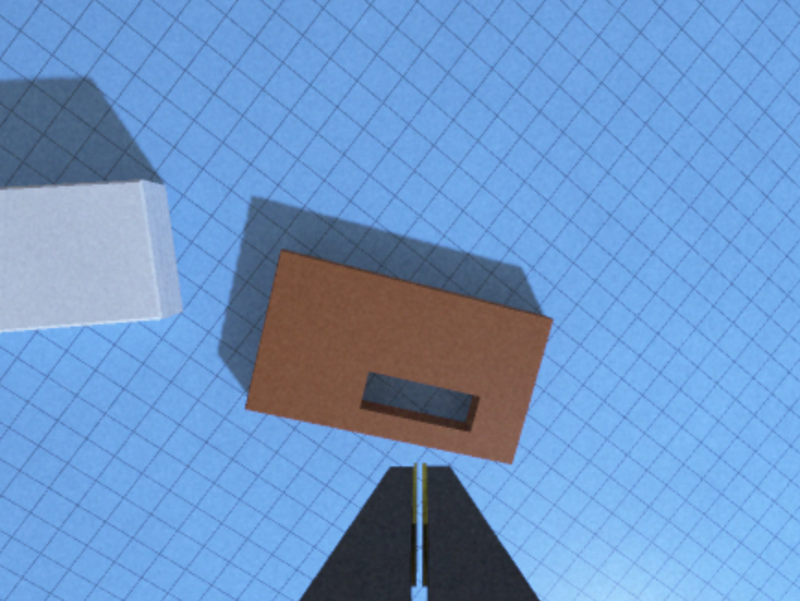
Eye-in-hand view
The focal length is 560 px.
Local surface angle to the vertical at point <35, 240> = 90°
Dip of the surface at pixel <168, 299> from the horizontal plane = 89°
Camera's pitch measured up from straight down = 7°
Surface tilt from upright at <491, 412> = 90°
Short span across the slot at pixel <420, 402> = 15 millimetres
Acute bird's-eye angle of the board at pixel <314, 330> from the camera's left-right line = 14°
